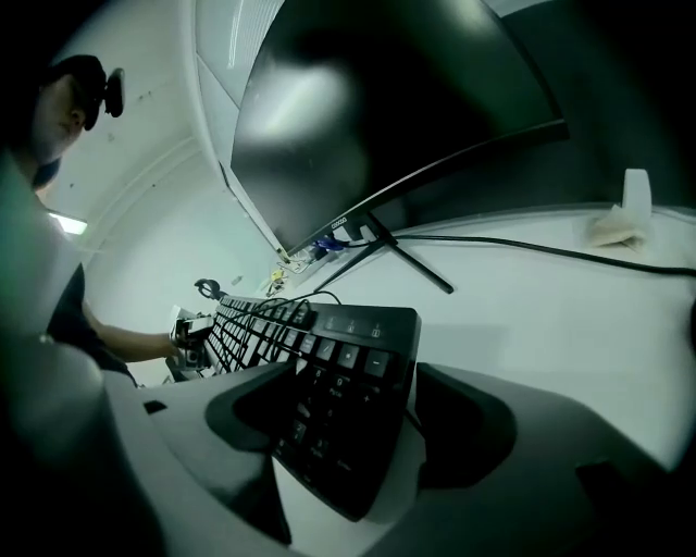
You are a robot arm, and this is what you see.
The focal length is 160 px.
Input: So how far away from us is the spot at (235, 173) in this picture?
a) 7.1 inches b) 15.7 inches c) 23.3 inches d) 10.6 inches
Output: b) 15.7 inches
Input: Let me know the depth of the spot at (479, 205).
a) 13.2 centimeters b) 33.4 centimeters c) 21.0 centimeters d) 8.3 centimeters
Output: c) 21.0 centimeters
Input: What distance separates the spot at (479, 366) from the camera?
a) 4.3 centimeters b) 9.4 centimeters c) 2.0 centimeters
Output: b) 9.4 centimeters
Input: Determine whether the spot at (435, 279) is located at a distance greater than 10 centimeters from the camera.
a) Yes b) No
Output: a) Yes
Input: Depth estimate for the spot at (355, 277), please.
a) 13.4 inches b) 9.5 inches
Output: a) 13.4 inches
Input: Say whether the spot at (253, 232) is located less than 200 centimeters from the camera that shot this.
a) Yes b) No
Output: b) No
